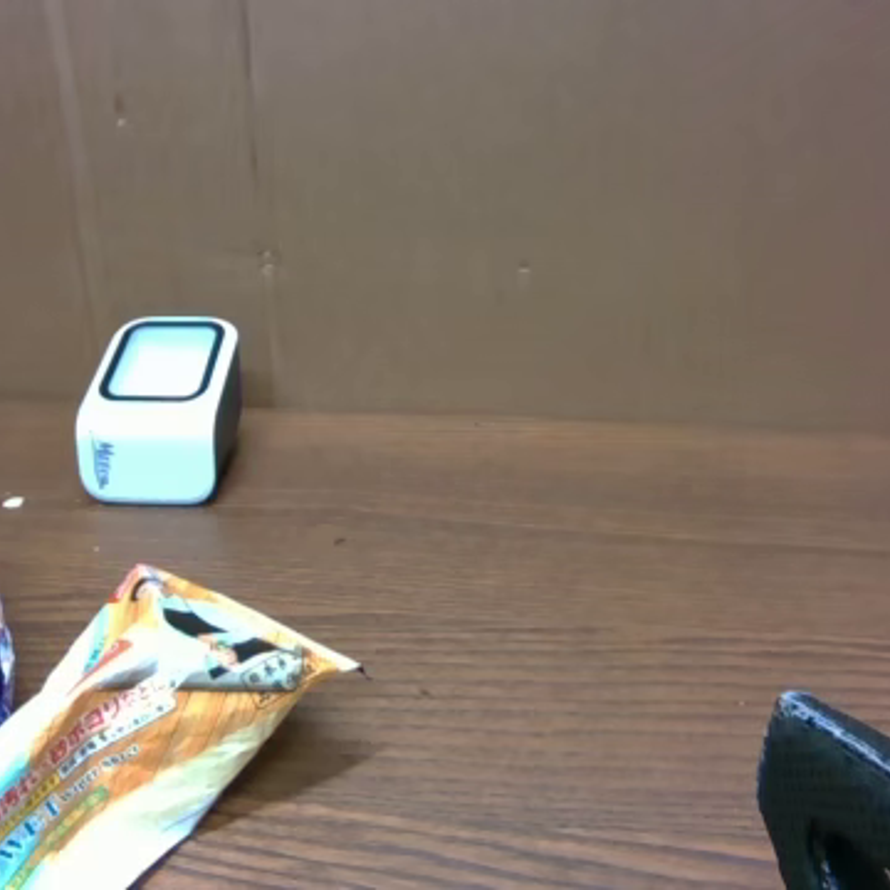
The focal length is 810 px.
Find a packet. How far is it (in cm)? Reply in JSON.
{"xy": [181, 678], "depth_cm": 28.5}
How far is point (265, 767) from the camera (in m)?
0.322
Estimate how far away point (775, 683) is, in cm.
35.9
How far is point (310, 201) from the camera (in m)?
0.590
